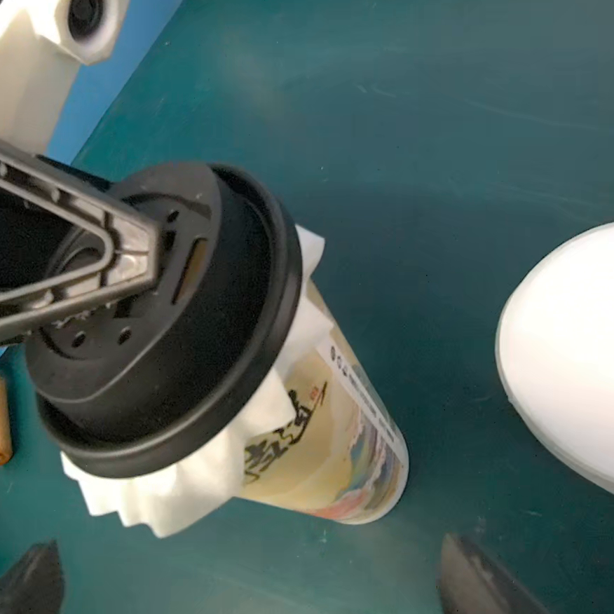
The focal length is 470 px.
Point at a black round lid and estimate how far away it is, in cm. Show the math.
Pixel: (148, 373)
Endpoints: (85, 469), (247, 176)
Span in the image = sqrt((247 - 85)^2 + (469 - 176)^2) = 335 px
True span ≈ 8.7 cm
Distance = focal length * true span / span in the image = 470 * 8.7 / 335 = 12.2 cm
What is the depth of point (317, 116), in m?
0.43
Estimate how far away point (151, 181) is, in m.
0.14
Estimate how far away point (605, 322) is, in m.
0.23
